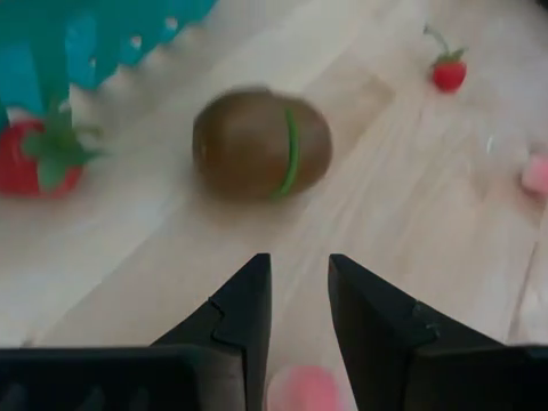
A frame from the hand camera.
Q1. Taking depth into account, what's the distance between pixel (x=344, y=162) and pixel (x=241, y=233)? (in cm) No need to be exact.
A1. 8 cm.

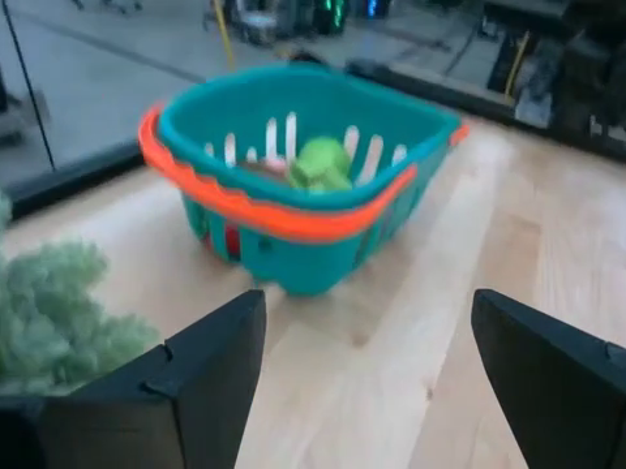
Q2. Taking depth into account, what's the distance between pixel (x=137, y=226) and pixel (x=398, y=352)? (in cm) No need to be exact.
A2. 21 cm.

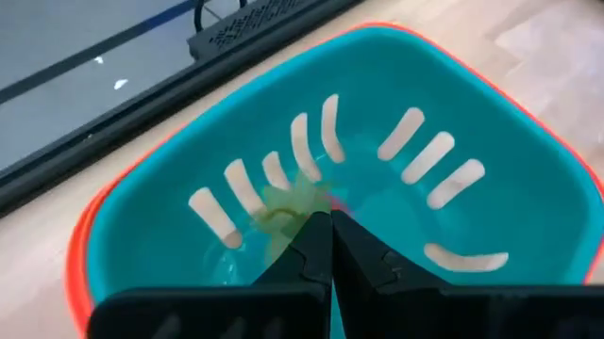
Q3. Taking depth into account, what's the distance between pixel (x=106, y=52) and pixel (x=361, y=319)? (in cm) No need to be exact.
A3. 169 cm.

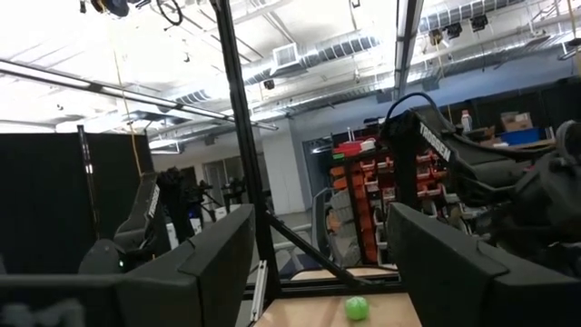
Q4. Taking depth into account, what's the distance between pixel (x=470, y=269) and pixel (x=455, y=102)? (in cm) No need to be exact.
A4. 490 cm.

